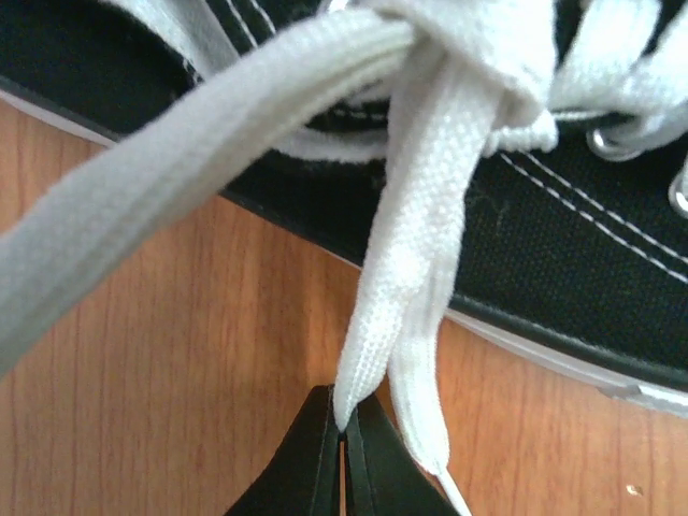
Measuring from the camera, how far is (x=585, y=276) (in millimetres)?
68

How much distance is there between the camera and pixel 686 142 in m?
0.064

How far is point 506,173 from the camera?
6.8 cm

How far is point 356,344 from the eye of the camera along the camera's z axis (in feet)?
0.217

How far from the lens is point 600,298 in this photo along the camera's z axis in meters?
0.068

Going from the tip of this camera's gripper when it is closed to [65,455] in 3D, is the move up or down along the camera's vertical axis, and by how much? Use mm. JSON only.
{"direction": "down", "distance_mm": 19}

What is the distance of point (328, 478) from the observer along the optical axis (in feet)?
0.208

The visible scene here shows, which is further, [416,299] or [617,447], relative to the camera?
[617,447]

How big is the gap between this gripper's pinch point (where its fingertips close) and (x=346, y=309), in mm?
24

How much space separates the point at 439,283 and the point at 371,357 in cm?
1.6

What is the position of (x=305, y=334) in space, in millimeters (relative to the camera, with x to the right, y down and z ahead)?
(-8, 18, 104)

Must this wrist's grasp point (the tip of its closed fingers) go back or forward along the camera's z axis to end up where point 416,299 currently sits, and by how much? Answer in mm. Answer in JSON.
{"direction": "back", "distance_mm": 28}

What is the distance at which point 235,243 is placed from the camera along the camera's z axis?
105mm

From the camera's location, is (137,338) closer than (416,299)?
No

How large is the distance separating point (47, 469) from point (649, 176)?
15.5 cm

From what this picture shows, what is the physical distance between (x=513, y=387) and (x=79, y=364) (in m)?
0.112

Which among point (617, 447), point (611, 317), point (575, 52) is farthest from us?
point (617, 447)

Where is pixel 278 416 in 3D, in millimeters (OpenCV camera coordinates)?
(-15, 39, 106)

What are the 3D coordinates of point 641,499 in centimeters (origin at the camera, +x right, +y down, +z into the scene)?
(6.9, 5.5, 9.5)

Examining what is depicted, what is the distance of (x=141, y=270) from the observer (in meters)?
0.109

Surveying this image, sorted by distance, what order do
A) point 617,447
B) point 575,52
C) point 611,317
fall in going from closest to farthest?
point 575,52 → point 611,317 → point 617,447

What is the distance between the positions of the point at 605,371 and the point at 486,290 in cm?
2.6

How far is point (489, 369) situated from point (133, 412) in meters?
0.092

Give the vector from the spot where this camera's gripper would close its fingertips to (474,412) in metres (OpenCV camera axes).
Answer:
(0.031, 0.002, 0.004)

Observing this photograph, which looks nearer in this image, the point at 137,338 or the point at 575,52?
the point at 575,52

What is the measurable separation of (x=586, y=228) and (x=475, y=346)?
0.135 ft

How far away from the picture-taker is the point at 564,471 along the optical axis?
0.319 ft
